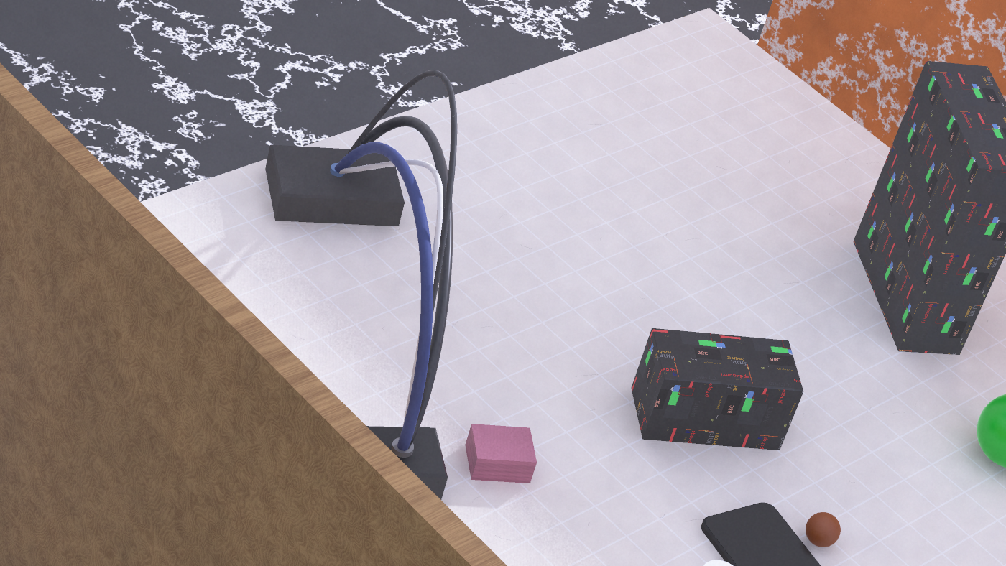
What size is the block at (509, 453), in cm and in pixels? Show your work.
True size ≈ 5.6 cm
Opposite edges: (467, 451), (535, 455)
Size in the image = √((535 - 467)² + (455 - 451)²) = 68 px
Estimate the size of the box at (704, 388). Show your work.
True size ≈ 14.5 cm
Opposite edges: (633, 382), (800, 397)
Size in the image = √((800 - 633)² + (397 - 382)²) = 168 px
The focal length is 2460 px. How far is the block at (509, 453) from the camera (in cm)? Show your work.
Depth = focal length × true size / size in the image = 2460 × 5.6 / 68 = 202.6 cm
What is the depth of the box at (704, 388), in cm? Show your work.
Depth = focal length × true size / size in the image = 2460 × 14.5 / 168 = 212.3 cm
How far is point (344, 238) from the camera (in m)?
2.214
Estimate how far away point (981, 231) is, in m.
2.181
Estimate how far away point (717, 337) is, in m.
2.108
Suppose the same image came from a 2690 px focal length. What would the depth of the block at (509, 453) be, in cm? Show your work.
Depth = focal length × true size / size in the image = 2690 × 5.6 / 68 = 221.5 cm
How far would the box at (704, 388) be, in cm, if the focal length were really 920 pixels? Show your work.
Depth = focal length × true size / size in the image = 920 × 14.5 / 168 = 79.4 cm
